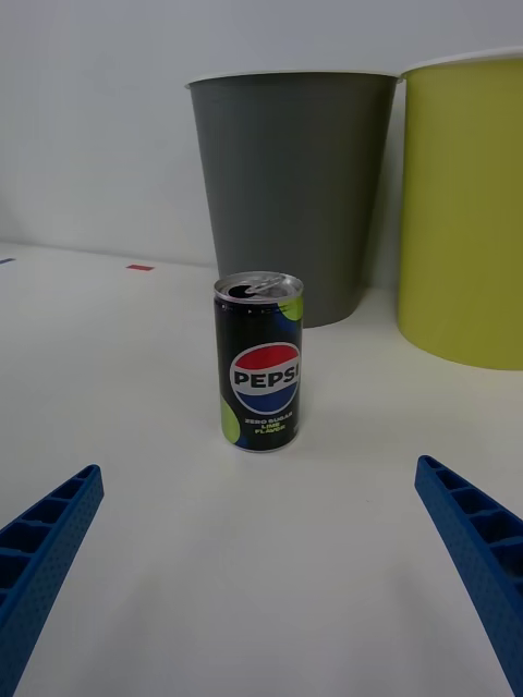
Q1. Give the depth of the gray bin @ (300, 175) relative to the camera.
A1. 37.1 centimeters

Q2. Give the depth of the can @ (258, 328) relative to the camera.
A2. 23.2 centimeters

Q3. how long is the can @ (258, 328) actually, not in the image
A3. 11.1 centimeters

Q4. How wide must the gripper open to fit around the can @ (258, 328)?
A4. 4.8 centimeters

